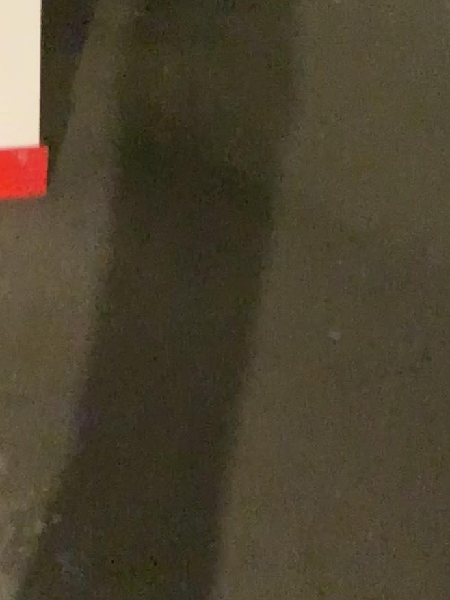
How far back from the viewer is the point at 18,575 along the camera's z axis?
1776 millimetres

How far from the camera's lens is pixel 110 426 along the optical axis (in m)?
2.16

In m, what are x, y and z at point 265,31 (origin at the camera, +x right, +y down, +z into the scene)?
(0.17, -1.13, 4.57)

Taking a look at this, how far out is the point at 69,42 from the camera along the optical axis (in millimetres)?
4210

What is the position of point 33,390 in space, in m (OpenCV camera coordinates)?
(-0.39, 0.18, 2.19)

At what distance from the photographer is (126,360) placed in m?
2.33

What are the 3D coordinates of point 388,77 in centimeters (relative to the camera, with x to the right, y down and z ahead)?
(64, -87, 425)

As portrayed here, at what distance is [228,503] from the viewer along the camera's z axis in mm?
2019

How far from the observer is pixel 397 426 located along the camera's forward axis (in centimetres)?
229

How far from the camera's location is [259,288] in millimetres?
2655

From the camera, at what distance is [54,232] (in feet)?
9.04

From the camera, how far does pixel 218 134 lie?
348 centimetres
